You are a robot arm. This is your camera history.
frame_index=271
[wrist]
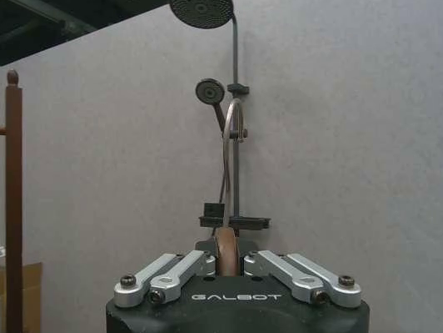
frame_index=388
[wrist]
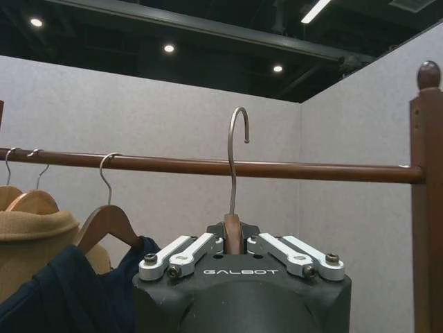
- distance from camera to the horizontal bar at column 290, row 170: 0.4 m
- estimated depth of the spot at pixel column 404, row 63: 0.9 m
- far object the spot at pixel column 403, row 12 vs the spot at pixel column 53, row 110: the spot at pixel column 403, row 12
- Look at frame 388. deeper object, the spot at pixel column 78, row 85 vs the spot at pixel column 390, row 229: the spot at pixel column 78, row 85
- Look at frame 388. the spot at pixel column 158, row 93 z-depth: 1.2 m
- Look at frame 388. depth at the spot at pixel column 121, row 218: 0.4 m
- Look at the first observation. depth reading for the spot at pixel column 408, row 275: 1.1 m
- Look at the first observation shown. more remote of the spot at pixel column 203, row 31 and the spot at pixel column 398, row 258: the spot at pixel column 203, row 31
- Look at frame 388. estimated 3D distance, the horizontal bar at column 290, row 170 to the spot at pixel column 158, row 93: 1.0 m
